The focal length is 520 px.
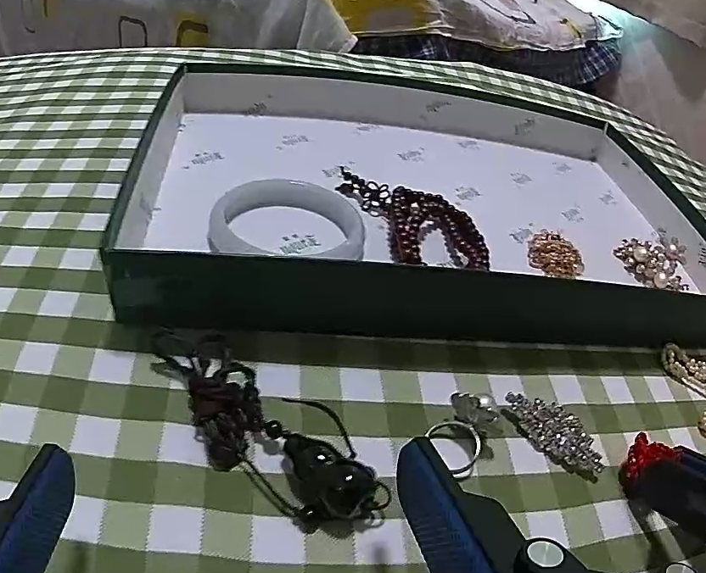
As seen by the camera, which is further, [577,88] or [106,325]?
[577,88]

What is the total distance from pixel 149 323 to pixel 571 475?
0.163 metres

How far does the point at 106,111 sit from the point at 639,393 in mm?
364

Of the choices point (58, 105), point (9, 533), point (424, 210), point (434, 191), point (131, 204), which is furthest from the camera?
point (58, 105)

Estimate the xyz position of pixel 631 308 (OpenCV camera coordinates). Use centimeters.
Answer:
(12.3, 0.8, 20.4)

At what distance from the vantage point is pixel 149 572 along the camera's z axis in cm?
11.5

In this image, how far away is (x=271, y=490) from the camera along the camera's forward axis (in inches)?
5.60

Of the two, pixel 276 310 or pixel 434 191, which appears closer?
pixel 276 310

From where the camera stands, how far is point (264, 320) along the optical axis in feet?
0.605

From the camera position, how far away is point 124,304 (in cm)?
17.0

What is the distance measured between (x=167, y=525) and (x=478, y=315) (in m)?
0.132

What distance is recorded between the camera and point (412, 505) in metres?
0.104

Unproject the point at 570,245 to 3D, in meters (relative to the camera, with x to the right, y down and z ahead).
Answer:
(0.117, -0.022, 0.260)

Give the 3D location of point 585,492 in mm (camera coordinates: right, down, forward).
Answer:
(86, 69, 161)

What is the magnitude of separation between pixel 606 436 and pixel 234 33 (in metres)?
0.664

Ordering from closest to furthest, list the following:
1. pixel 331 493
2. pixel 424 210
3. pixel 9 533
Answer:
1. pixel 9 533
2. pixel 331 493
3. pixel 424 210

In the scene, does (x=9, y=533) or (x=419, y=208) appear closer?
(x=9, y=533)

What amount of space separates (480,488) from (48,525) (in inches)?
5.00

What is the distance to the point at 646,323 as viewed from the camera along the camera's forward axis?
0.213 m

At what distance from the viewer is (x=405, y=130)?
35.5 centimetres

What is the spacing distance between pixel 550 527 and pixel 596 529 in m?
0.020

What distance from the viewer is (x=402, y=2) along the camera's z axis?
0.658 metres

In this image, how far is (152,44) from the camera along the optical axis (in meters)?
0.758
